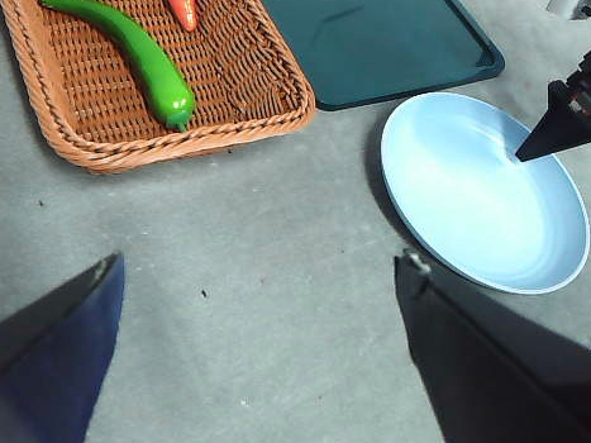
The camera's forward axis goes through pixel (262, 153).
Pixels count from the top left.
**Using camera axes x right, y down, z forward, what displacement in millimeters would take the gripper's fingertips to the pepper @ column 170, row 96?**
(-66, -68, 278)

